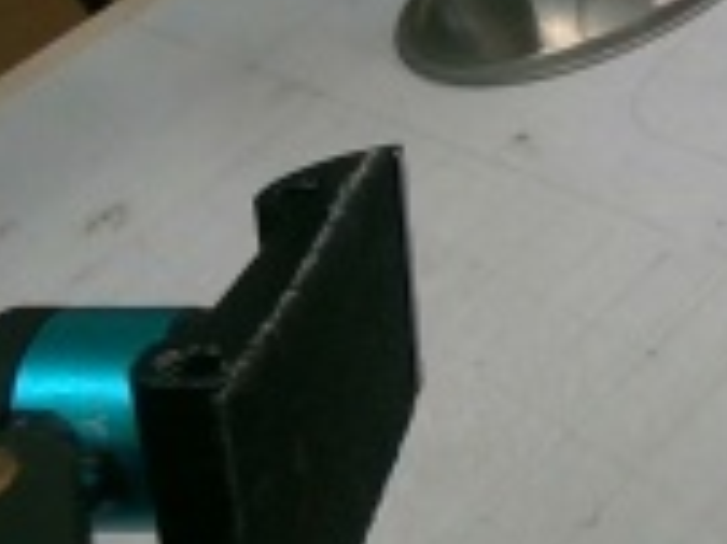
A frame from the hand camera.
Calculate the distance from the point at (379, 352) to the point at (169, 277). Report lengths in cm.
27.3 cm
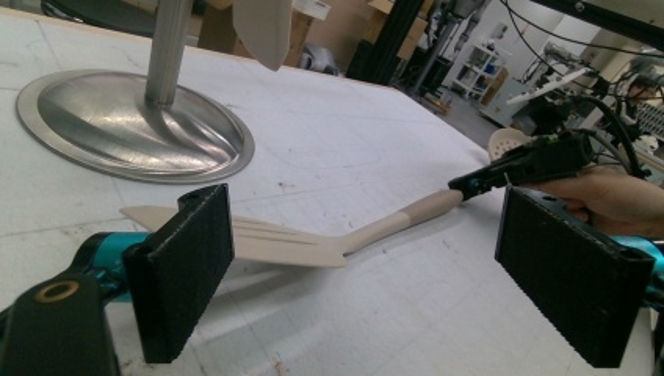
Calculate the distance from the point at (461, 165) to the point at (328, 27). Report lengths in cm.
291.1 cm
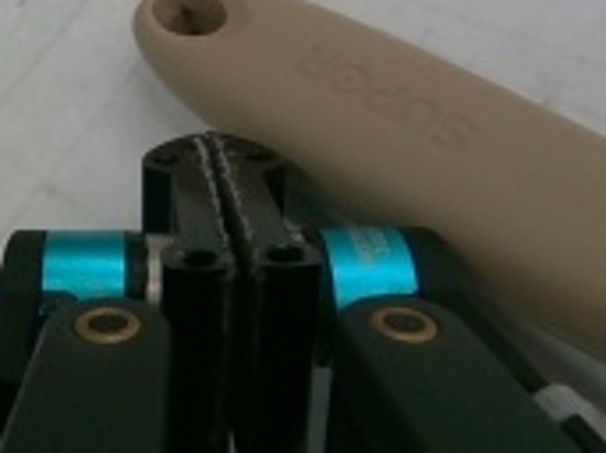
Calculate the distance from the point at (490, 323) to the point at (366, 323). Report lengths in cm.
1.6 cm
